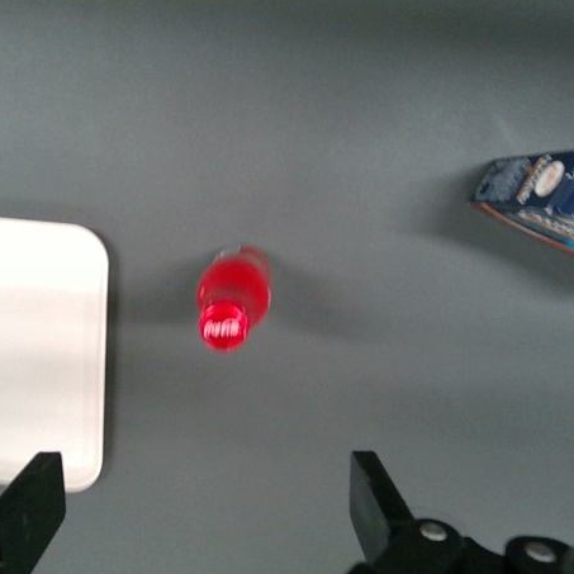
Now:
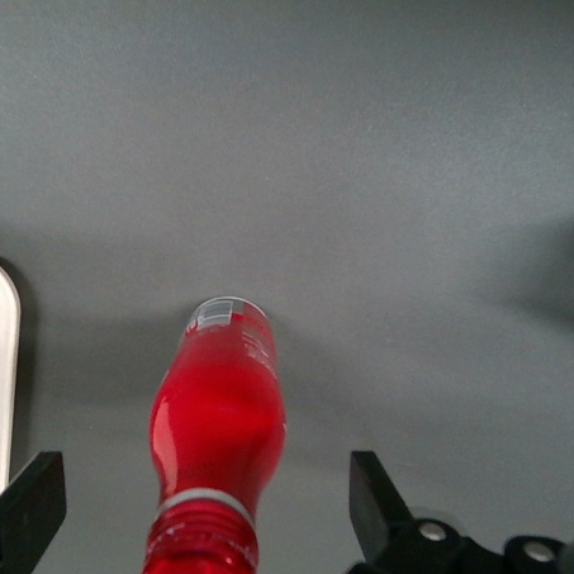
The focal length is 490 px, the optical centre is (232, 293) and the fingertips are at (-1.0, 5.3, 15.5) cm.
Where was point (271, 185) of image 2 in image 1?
[259, 168]
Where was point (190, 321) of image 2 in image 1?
[215, 259]
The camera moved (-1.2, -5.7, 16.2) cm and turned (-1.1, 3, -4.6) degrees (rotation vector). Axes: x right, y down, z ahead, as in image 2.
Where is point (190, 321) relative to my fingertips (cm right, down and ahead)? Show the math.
Same point in image 1: (215, 259)
Lens distortion: small
With the camera's turn undone = (215, 259) rotated by (1.1, -3, 4.6) degrees = (192, 247)
Shift in y = 247 - 321 = -74 px
Pixels from centre = 247 - 293 = -46 px
Depth = (focal length * move down - pixels from centre * move ahead) / shift = (490 * (-5.7) - (-46) * 16.2) / (-74) = (-2793 - (-745.2)) / (-74) = -2047.8 / (-74) = 27.7 cm
Right of the camera = (x - centre x) * depth / focal length = (190 - 232) * 27.7 / 490 = -2.4 cm
Down from the camera = (y - centre y) * depth / focal length = (321 - 293) * 27.7 / 490 = 1.6 cm
Offset = (right, down, depth) - fingertips = (-2.4, 1.6, 27.7) - (-1.0, 5.3, 15.5) = (-1.4, -3.7, 12.2) cm
Is that point where the fingertips would close? no
